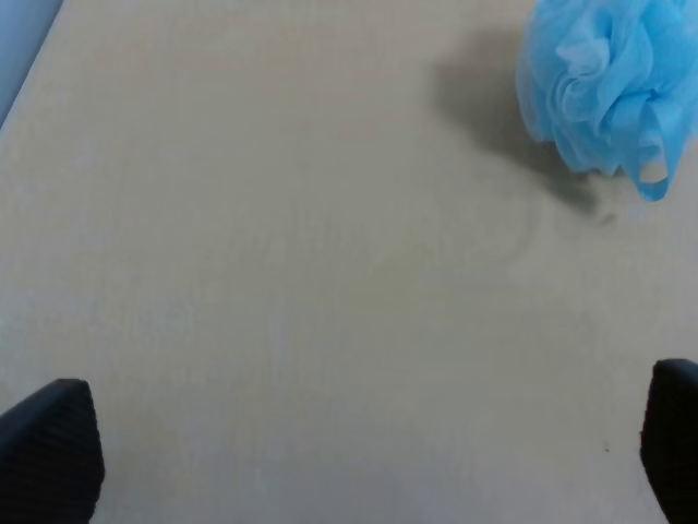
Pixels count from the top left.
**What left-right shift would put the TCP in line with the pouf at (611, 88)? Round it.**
Around 6 in right.

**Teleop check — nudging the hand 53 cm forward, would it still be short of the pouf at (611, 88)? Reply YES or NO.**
NO

